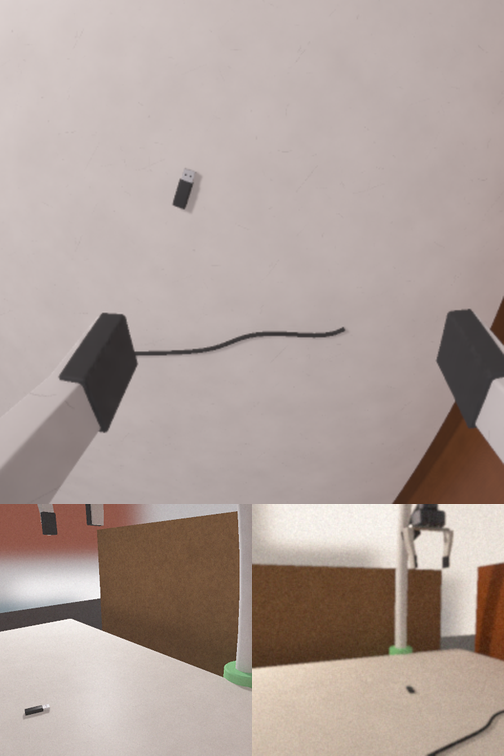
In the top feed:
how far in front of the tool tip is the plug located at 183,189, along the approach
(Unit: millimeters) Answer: Approximately 281 mm.
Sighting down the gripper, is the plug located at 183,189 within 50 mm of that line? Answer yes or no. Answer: No.
